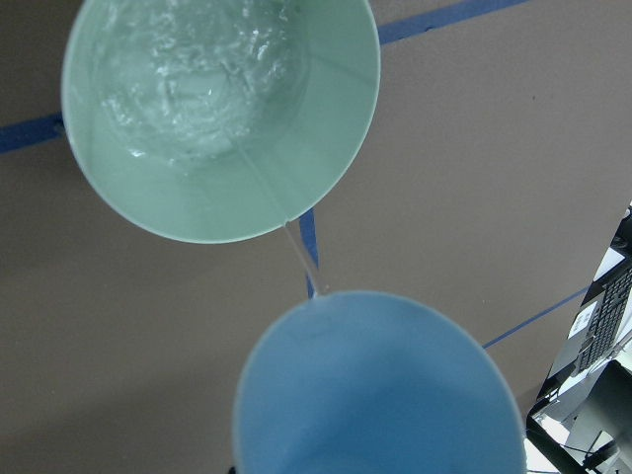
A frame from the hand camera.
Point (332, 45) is 2.3 cm above the table.
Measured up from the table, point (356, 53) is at 3.4 cm.
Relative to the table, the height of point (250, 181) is 2.2 cm.
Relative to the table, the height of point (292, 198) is 3.8 cm.
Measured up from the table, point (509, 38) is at 0.0 cm.
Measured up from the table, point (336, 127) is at 3.2 cm.
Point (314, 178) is 3.7 cm above the table.
